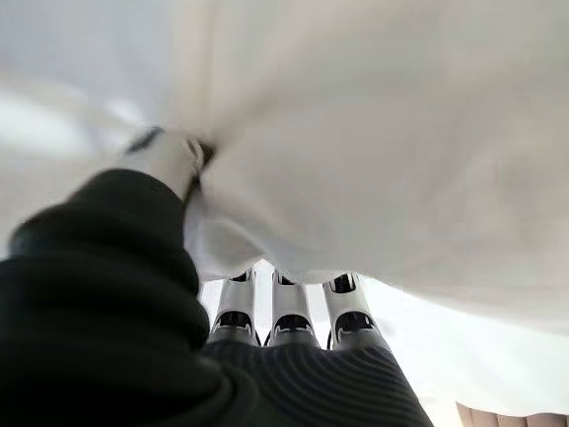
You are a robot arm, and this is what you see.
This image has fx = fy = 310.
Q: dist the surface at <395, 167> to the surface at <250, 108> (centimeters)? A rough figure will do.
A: roughly 5 centimeters
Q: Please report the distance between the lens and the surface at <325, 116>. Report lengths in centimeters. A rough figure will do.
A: roughly 10 centimeters
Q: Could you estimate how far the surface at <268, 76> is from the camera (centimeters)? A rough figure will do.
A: roughly 10 centimeters
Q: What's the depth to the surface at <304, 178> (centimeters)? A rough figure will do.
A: roughly 10 centimeters
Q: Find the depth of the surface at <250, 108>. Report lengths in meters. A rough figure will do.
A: roughly 0.10 meters
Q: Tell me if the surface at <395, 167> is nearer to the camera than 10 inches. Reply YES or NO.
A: YES
